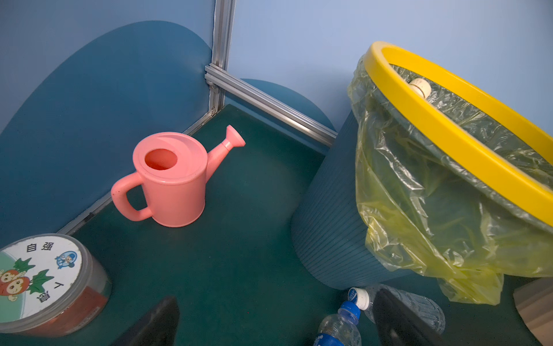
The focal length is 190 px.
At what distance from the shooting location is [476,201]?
0.136m

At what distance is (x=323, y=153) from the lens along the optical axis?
589 millimetres

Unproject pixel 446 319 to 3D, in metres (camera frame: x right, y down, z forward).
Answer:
(0.373, 0.261, 0.411)

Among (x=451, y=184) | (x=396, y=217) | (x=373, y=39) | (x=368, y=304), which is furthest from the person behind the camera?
(x=373, y=39)

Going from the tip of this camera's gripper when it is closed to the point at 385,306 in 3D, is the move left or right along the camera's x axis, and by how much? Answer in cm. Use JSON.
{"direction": "right", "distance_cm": 4.8}

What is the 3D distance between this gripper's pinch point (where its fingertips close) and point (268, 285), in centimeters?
25.5

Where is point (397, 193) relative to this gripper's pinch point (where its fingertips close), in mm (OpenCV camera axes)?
(113, -47, 79)

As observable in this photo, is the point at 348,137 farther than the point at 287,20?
No

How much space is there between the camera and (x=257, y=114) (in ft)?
1.879

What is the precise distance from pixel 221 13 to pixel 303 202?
425mm

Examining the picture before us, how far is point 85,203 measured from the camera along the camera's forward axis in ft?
1.026

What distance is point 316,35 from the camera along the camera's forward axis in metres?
0.413

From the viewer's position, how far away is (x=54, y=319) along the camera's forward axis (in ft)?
0.614

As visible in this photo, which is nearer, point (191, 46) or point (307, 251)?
point (307, 251)

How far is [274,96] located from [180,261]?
429 millimetres

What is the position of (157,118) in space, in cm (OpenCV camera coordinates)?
(-23.6, -13.2, 39.6)

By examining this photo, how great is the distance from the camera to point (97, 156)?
1.012ft

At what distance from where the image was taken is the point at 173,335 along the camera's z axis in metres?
0.088

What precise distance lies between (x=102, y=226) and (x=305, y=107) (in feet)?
1.588

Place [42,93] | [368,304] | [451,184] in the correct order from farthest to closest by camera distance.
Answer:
[368,304]
[42,93]
[451,184]

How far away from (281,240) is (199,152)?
21.4 centimetres

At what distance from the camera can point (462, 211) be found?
5.74 inches

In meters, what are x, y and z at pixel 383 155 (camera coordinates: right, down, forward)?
(0.098, -0.026, 0.171)

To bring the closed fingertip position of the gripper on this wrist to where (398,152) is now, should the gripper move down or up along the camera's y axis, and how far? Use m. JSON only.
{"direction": "up", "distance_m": 0.078}

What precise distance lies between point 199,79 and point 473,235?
548 mm

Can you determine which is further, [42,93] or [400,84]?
[42,93]

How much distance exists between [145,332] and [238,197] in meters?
0.336
